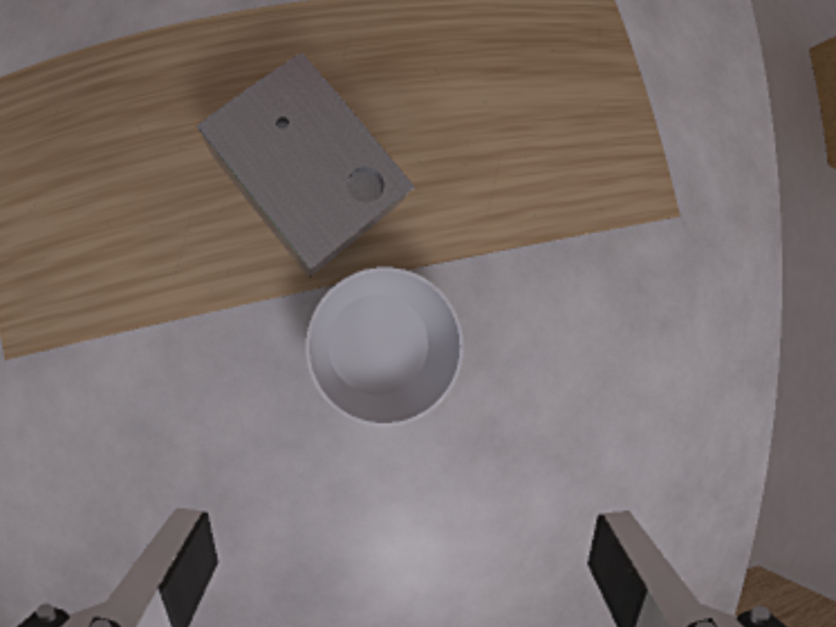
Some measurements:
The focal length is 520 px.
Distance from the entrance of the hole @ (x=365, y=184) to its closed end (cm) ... 1.0
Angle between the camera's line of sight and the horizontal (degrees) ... 77
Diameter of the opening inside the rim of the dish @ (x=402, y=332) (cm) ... 8.9
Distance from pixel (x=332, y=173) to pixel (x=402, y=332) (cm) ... 11.3
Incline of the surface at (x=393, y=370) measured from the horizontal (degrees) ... 0
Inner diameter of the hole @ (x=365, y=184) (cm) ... 2.1
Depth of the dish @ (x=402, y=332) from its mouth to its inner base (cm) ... 3.1
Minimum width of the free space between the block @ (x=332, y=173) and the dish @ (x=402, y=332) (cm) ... 1.5
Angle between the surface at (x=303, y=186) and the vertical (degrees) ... 90
